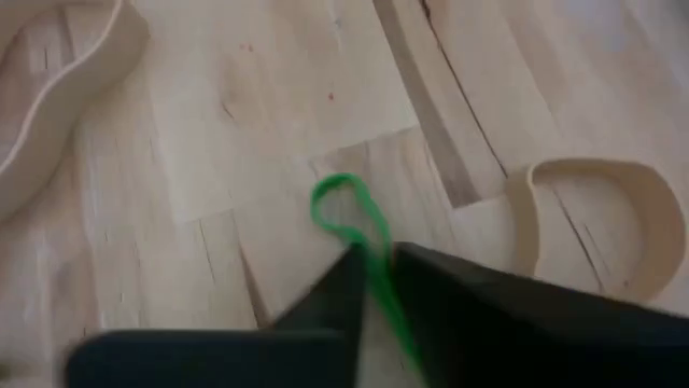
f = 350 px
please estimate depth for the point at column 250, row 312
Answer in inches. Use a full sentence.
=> Relative to the camera, the point at column 250, row 312 sits at a depth of 3.6 inches.
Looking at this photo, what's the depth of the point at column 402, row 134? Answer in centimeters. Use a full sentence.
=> The point at column 402, row 134 sits 9.6 centimeters from the camera.
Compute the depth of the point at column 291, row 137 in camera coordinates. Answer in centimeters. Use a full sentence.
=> Measured from the camera, the point at column 291, row 137 is 9.7 centimeters away.
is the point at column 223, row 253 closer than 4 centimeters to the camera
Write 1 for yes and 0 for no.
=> 0
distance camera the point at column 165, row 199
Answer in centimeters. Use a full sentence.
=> From the viewpoint of this photo, the point at column 165, row 199 is 9.7 centimeters away.
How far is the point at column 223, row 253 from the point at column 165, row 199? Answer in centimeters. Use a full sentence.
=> A string stretched from the point at column 223, row 253 to the point at column 165, row 199 would measure 2.3 centimeters.
